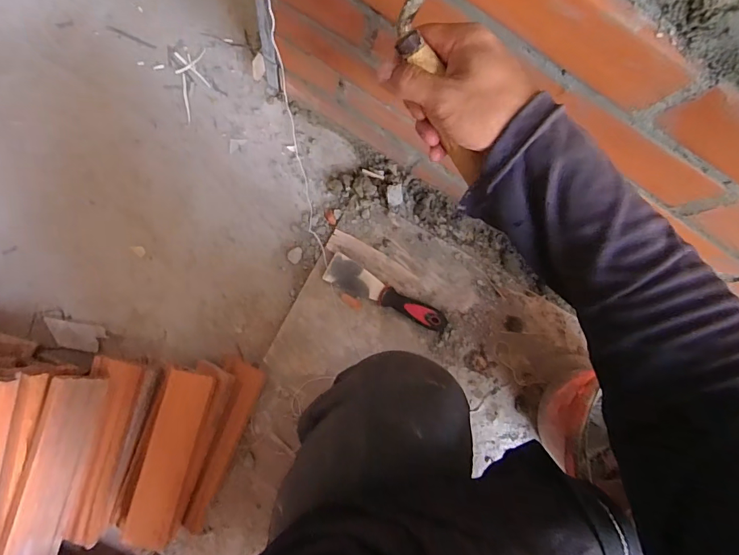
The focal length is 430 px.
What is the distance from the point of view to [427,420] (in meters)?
0.339

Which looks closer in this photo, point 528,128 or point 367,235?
point 528,128

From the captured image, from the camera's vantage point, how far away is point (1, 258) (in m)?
0.601

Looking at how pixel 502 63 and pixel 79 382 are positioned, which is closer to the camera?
pixel 502 63

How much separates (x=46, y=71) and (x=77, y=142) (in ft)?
0.367

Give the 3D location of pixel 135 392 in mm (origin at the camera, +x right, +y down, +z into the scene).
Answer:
(-315, 154, 574)

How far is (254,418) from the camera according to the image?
0.625m

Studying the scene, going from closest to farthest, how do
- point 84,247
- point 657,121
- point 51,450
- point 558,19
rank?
1. point 558,19
2. point 657,121
3. point 51,450
4. point 84,247

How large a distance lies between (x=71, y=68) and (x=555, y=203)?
713mm

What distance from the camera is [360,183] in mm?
660

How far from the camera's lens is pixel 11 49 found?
61.7 centimetres

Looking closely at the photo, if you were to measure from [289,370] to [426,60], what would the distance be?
47.7 cm

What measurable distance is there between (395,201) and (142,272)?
1.284 feet

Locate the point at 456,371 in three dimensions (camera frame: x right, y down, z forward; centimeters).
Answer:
(13.9, 14.9, 67.7)

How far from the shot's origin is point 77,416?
53.1cm

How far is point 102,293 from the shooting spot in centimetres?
61.1

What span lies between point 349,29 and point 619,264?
1.130 feet

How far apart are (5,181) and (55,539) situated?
1.615ft

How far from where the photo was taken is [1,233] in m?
0.605

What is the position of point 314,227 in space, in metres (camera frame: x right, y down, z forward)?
(-0.085, -0.077, 0.658)

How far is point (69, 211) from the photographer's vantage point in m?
0.618

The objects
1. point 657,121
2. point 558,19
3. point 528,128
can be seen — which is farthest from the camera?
point 657,121

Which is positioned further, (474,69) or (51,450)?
(51,450)
